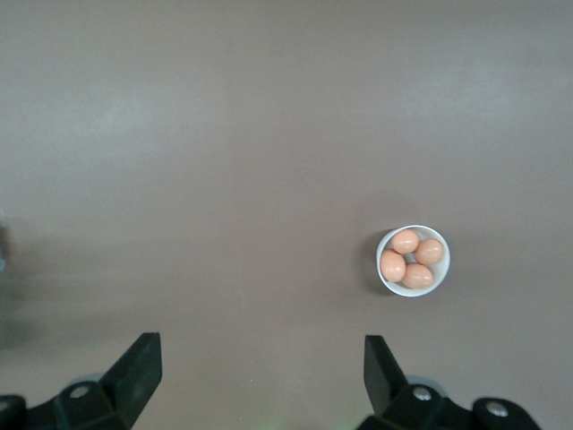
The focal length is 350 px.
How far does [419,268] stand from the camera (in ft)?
1.826

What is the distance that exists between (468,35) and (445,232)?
32.3 centimetres

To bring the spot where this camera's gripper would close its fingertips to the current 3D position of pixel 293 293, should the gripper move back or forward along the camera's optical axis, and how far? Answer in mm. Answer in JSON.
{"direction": "forward", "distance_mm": 436}

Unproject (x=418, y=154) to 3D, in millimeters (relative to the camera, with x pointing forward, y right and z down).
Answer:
(577, 217, -103)

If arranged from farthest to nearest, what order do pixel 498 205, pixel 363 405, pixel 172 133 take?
pixel 363 405, pixel 498 205, pixel 172 133

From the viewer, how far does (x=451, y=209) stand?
59.2 cm

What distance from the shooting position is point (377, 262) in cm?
55.9

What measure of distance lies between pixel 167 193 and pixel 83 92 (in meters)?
0.201

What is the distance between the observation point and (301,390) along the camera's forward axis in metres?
0.625

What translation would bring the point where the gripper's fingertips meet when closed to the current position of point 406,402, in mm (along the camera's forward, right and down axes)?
(-63, 45, -5)

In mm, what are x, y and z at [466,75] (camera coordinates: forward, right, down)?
(562, 290, -230)

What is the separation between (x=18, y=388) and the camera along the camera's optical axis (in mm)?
598

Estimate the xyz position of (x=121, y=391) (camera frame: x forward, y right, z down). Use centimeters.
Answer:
(11.4, -5.6, 5.8)

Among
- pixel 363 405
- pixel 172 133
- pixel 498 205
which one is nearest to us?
pixel 172 133

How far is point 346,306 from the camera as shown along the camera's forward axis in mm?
607

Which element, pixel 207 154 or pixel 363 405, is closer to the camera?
pixel 207 154

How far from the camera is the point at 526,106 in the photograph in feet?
1.882

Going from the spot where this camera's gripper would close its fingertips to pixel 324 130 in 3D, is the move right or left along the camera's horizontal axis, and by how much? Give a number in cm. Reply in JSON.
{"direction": "right", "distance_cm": 6.9}

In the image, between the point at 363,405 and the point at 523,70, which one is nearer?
the point at 523,70

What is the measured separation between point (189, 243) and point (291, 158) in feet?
0.724

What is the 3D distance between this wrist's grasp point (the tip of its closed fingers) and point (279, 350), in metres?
0.483

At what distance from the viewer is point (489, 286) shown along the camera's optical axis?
0.615 m

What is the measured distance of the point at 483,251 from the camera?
60.6 cm

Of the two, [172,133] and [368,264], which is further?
[368,264]

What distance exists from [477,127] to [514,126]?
6.4 centimetres

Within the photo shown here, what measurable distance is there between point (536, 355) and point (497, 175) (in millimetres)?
348

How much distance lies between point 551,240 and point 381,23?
47.7 centimetres
